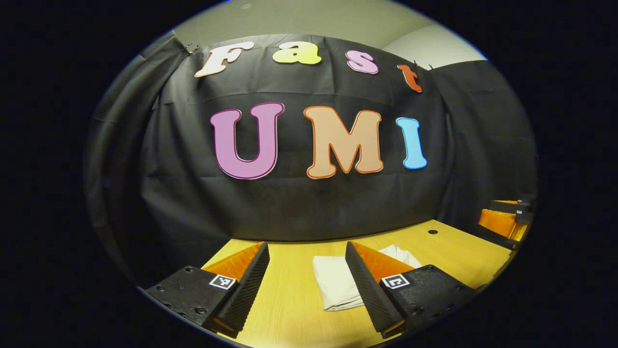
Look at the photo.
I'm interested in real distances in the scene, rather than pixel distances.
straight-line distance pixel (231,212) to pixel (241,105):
47.9 cm
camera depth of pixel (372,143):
55.8 cm
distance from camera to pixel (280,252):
53.7 cm
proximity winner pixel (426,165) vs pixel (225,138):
pixel (225,138)
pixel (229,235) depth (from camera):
58.8 cm
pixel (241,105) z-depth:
47.5 cm
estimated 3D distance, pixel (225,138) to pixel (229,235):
46.8 cm
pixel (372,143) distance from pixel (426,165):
34.7 cm
